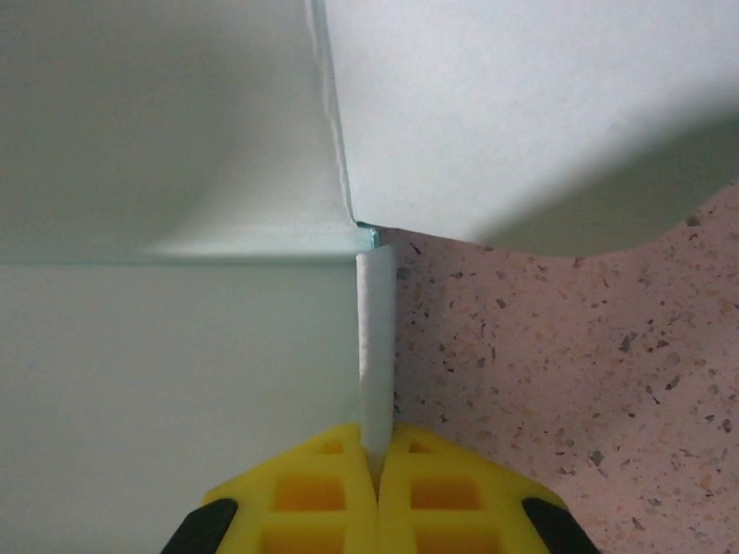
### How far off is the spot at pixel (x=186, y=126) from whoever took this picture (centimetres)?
~12.0 centimetres

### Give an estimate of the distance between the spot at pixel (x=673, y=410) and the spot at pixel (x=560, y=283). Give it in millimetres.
~45 millimetres

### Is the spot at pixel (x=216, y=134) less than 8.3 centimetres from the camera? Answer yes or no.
no

